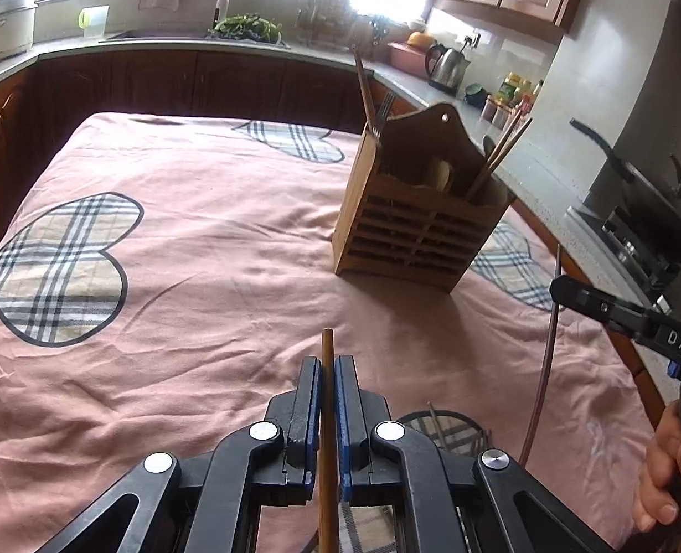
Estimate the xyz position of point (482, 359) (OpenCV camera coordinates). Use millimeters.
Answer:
(143, 83, 316)

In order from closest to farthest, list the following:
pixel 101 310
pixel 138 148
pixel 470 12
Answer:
1. pixel 101 310
2. pixel 138 148
3. pixel 470 12

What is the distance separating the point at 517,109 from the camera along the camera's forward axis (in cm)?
109.9

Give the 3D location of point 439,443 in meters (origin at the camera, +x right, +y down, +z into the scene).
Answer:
(0.080, 0.132, 0.241)

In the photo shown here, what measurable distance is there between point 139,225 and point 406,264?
282mm

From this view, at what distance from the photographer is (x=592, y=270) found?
48.7 centimetres

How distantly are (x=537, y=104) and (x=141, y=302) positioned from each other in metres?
1.188

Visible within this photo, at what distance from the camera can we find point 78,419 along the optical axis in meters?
0.163

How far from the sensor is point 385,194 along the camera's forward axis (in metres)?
0.289

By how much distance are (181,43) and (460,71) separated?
1.209 m

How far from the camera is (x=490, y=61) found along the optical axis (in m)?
1.298

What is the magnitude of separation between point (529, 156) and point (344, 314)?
926 millimetres

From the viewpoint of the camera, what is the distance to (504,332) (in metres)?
0.358

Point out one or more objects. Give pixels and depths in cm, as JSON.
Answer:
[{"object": "pink tablecloth", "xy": [207, 304], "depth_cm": 27.0}, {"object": "brown wooden chopstick", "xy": [328, 497], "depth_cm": 9.7}]

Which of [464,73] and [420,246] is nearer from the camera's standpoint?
[420,246]

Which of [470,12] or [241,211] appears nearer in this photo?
[241,211]

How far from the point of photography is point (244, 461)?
0.068m

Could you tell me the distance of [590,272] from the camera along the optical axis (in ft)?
1.611
